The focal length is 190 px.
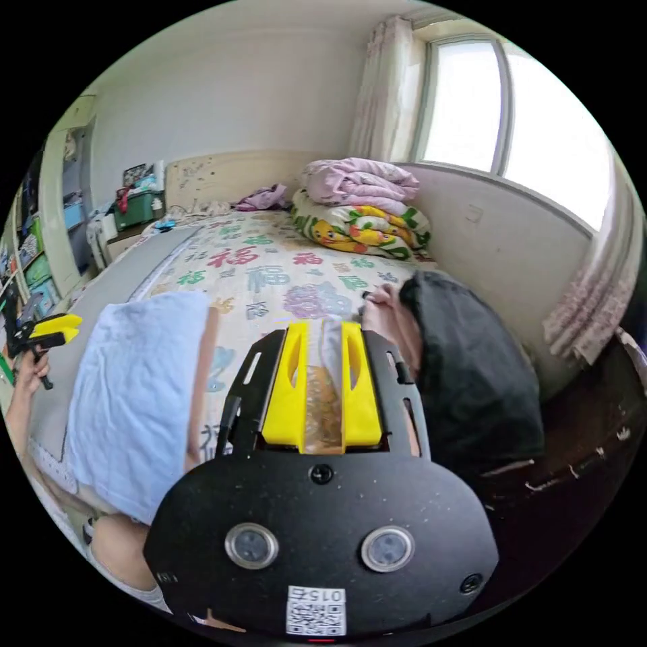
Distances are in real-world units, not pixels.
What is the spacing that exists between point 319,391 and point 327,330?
0.153 metres

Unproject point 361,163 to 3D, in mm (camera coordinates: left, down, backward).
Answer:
(-180, -784, -689)

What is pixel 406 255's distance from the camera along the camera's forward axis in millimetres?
818

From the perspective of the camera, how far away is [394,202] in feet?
2.423

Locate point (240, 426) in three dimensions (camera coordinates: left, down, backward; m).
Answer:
(0.031, 0.036, -0.061)

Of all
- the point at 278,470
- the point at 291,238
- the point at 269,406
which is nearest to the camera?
the point at 278,470

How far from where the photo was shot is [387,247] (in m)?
0.784

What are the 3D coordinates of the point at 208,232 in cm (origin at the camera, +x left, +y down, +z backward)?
(78.4, -65.3, -105.1)

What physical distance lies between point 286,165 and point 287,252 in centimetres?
161.5

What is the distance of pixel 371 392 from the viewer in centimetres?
7.4

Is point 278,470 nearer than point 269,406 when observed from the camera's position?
Yes

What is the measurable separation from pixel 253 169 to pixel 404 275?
6.470ft

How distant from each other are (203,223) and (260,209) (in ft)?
1.869

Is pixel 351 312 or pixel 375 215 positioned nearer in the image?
pixel 351 312

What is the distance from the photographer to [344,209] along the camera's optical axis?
71.8 cm

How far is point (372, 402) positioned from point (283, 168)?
91.66 inches

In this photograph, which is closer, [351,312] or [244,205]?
[351,312]

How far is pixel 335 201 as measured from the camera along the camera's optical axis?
2.387 feet

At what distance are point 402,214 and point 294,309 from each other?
719 millimetres

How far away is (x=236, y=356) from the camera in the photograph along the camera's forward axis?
0.361 m

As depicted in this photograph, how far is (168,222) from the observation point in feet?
3.949

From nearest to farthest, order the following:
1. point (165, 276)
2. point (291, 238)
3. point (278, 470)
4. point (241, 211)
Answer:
point (278, 470) < point (165, 276) < point (291, 238) < point (241, 211)

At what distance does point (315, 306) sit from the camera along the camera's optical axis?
0.504 metres
